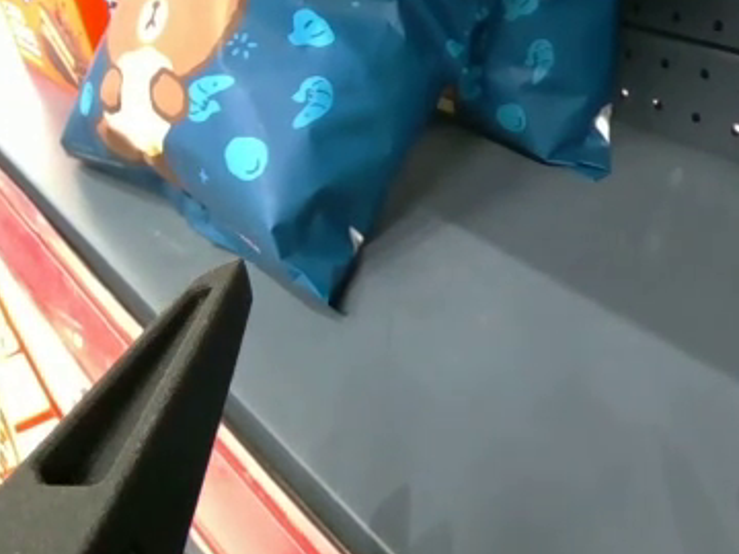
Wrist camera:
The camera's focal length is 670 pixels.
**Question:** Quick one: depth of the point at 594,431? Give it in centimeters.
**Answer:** About 20.1 centimeters.

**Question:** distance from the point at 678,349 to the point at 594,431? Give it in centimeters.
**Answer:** About 5.0 centimeters.

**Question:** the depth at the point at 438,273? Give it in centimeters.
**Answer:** About 27.4 centimeters.

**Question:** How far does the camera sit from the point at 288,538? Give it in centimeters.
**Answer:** About 19.3 centimeters.

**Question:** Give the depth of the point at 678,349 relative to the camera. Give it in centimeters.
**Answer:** About 22.4 centimeters.

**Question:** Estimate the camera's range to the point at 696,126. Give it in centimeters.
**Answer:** About 33.1 centimeters.

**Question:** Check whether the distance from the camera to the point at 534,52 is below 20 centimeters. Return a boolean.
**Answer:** False

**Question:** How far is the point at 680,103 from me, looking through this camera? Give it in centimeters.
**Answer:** About 33.3 centimeters.

